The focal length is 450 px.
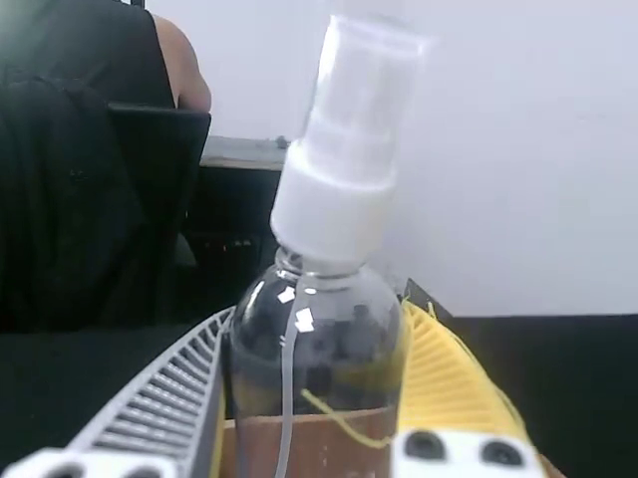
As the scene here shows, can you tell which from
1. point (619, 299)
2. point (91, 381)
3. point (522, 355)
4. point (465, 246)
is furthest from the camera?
point (465, 246)

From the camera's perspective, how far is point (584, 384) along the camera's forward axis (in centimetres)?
38.3

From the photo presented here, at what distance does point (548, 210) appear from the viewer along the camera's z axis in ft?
2.674

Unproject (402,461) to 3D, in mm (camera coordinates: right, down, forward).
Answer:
(15, 37, 73)

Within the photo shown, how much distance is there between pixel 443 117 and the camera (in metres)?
1.058

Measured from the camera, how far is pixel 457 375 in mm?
96

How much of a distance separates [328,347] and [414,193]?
3.676 ft

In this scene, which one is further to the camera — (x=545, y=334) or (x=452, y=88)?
(x=452, y=88)

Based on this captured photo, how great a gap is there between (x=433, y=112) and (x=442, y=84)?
65 mm

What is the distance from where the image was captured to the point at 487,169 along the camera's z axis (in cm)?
94.2

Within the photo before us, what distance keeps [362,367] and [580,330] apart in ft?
1.315

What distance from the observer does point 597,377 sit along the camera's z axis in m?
0.390

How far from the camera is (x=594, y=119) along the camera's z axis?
0.735m

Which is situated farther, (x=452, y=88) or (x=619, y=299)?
(x=452, y=88)

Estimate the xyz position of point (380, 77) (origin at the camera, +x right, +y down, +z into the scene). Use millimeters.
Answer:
(14, -29, 86)

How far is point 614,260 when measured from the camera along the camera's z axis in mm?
711

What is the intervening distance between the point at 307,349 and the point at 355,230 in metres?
0.028

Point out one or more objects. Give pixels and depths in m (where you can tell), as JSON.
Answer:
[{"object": "bright white wall", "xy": [538, 149], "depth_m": 0.833}, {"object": "dark chair", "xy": [151, 169]}]
